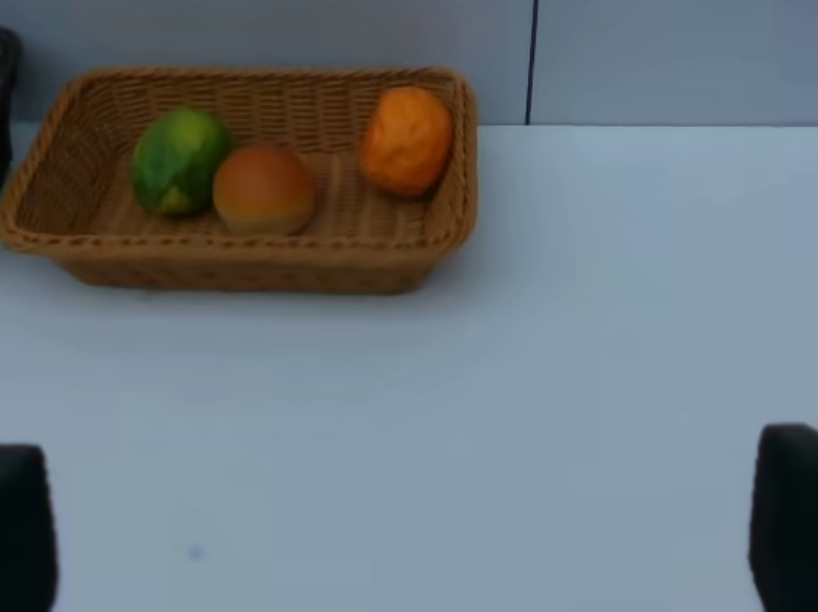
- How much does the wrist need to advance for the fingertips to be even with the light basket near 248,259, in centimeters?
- 41 centimeters
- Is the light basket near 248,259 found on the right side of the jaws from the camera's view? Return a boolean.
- false
